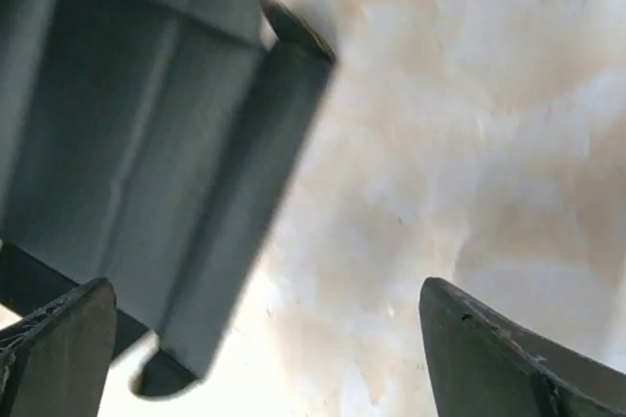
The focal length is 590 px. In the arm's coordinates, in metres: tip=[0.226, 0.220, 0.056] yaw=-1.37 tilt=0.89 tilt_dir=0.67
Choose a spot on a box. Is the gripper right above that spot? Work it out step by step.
Box: at (156, 178)
Spot straight below the gripper: (334, 262)
Gap right in the picture ≈ -0.069 m
Gap up in the picture ≈ 0.025 m
Picture right, in the arm's axes = (cos(yaw), sin(yaw)) = (cos(-1.37), sin(-1.37)) = (0.199, -0.980)
Picture up, in the arm's axes = (-sin(yaw), cos(yaw)) = (0.980, 0.199)
Move = gap right × picture right + gap up × picture up = -0.069 × (0.199, -0.980) + 0.025 × (0.980, 0.199) = (0.011, 0.073) m
Target = tip + move = (0.226, 0.220) + (0.011, 0.073) = (0.237, 0.293) m
Distance to move = √(0.011² + 0.073²) = 0.074 m
Lined up (within 0.02 m)? 0.074 ≥ 0.02, so no
